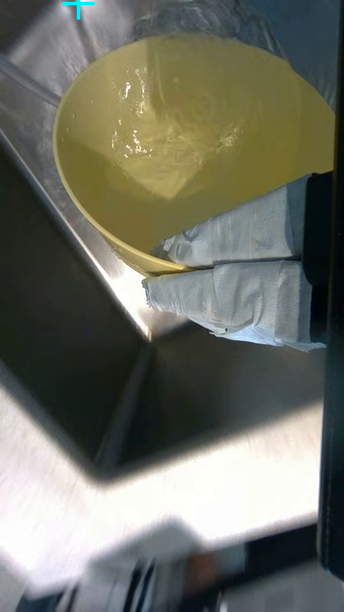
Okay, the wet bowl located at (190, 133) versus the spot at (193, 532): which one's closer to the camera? the wet bowl located at (190, 133)
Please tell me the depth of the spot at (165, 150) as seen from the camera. 18.1 centimeters
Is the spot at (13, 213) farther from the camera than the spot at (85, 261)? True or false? false
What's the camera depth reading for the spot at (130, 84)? 16.8 centimeters
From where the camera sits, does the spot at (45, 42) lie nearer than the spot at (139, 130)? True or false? false
